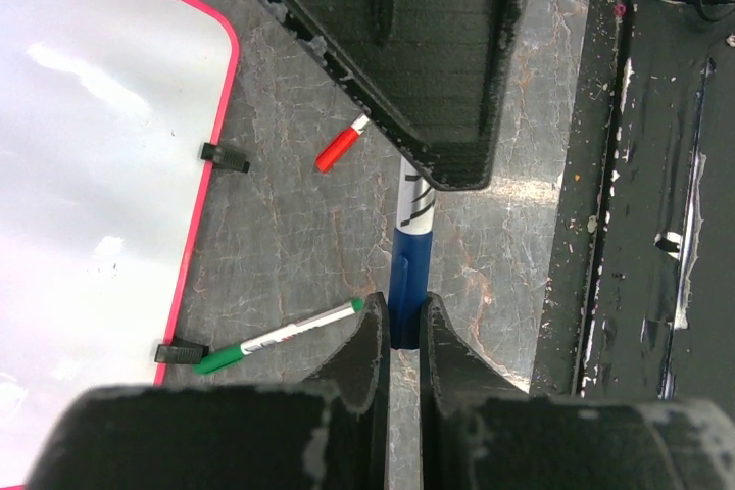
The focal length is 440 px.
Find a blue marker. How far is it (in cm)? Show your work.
Pixel: (410, 267)
Endpoints: (392, 252), (430, 256)
Size in the image = √((430 - 392)² + (256 - 252)²) = 38 px
True size ≈ 1.0 cm
Distance from the camera = focal length · true size / size in the image = 440 · 1.0 / 38 = 11.6 cm
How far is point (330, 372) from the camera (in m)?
0.083
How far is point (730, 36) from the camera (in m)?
0.342
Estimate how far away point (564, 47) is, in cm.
35.2
